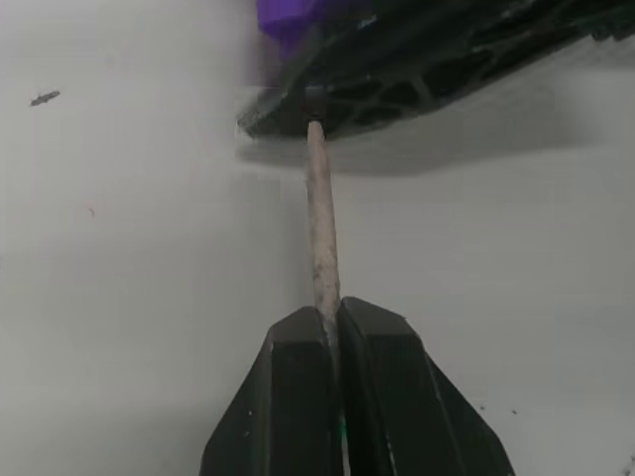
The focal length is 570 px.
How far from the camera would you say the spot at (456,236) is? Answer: 11.6 cm
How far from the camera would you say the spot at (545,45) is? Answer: 11.5 cm
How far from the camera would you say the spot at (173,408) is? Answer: 9.9 cm
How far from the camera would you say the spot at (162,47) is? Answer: 14.0 cm
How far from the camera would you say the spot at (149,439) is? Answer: 9.6 cm
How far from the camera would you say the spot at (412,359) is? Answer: 7.4 cm
